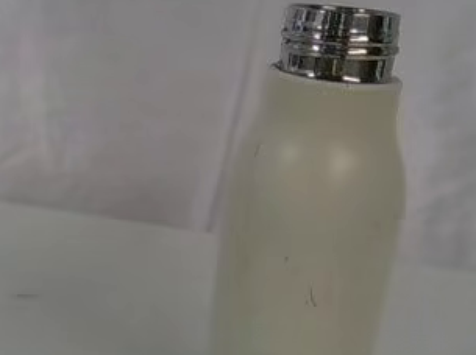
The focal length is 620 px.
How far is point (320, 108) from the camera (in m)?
0.203
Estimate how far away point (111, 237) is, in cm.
57.2
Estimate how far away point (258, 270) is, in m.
0.218
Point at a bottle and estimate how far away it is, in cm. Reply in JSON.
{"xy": [314, 193], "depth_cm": 20.2}
